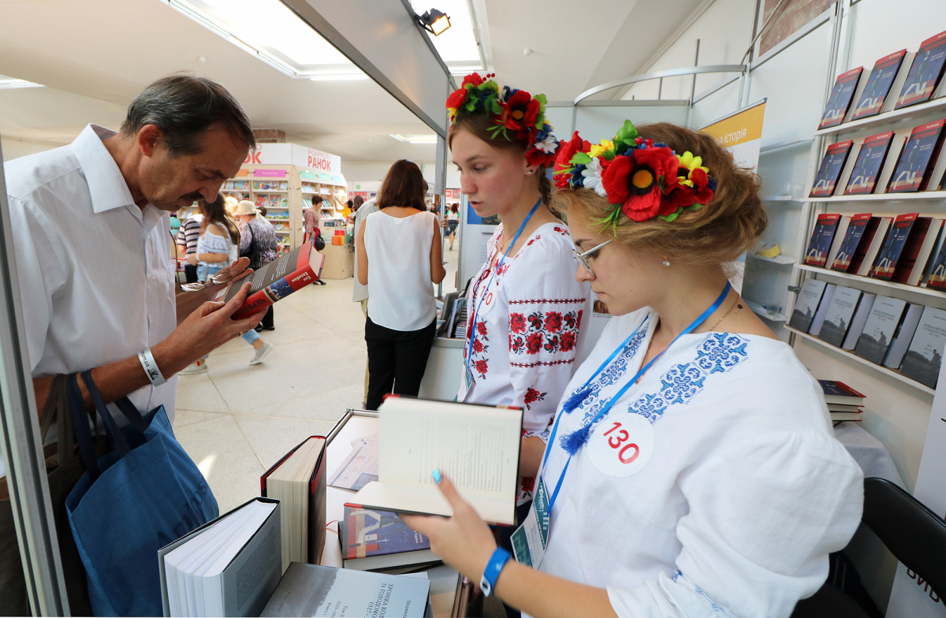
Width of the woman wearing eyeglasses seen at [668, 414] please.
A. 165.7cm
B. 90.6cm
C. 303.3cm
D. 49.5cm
D.
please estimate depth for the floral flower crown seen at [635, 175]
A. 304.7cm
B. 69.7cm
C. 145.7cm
B.
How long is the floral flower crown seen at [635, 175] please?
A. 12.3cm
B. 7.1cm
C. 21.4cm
C.
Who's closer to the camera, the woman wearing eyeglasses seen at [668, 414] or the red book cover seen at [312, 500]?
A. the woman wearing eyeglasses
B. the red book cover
A.
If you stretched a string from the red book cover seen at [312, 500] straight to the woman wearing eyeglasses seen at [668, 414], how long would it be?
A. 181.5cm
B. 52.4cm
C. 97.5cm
B.
